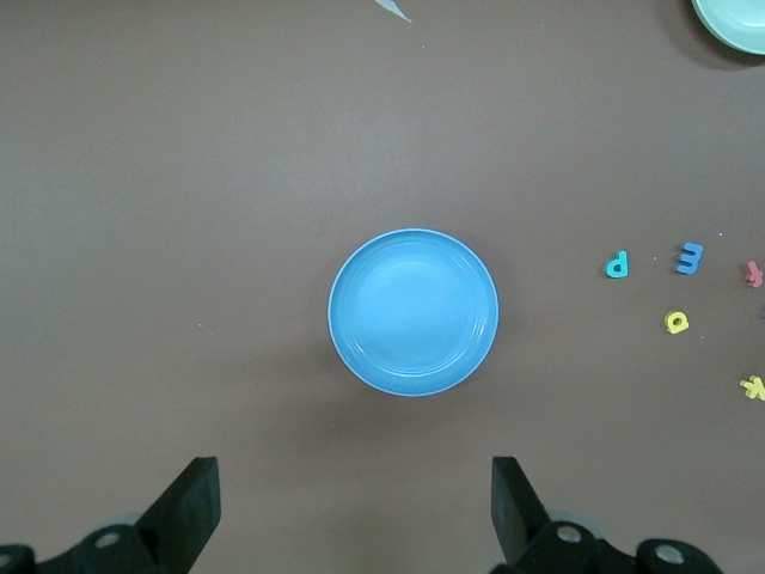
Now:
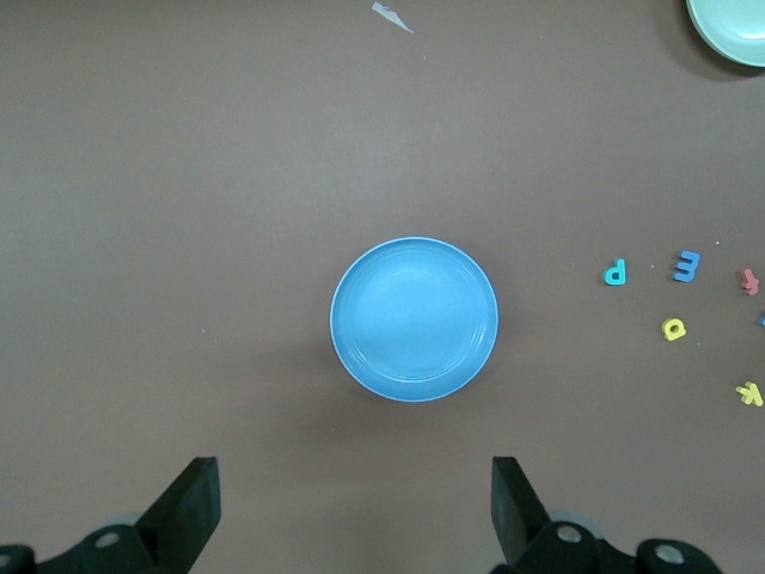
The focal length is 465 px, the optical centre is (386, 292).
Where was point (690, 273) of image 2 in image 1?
[693, 265]
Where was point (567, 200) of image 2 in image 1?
[568, 191]
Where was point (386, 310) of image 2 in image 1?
[385, 303]
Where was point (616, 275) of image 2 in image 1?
[618, 267]
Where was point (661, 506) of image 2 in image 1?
[665, 502]
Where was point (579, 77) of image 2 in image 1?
[579, 66]
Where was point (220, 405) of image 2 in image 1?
[217, 401]
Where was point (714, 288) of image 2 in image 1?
[717, 281]
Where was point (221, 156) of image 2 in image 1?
[218, 147]
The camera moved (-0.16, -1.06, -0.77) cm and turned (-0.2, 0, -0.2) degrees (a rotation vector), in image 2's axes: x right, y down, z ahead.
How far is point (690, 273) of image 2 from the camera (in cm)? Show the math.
In image 1: (693, 265)
Lens distortion: small
Corrected for the turn = (693, 265) rotated by (0.2, 0, 0.2) degrees = (693, 264)
Disparity in y = 264 - 273 = -9 px, too small to triangulate
Depth ≈ 56.8 cm
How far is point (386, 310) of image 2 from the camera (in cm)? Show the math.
In image 1: (385, 303)
Lens distortion: small
Corrected for the turn = (385, 303) rotated by (0.2, 0, 0.2) degrees = (385, 301)
Disparity in y = 301 - 310 = -9 px, too small to triangulate
Depth ≈ 56.2 cm
